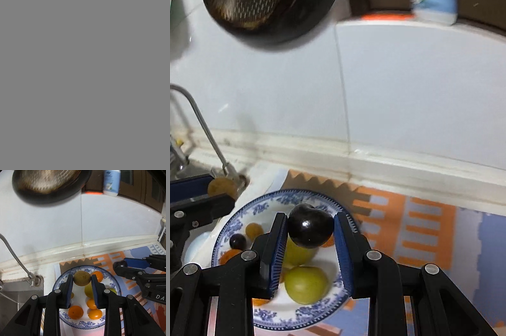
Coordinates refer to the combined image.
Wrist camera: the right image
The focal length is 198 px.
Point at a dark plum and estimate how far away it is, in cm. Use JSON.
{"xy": [311, 225], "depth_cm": 11.5}
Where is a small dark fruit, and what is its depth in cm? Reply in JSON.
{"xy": [237, 241], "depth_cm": 25.6}
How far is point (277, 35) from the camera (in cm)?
21.7
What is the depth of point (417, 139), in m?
0.25
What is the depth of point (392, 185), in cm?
29.6
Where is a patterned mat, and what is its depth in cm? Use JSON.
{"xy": [451, 249], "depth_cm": 19.9}
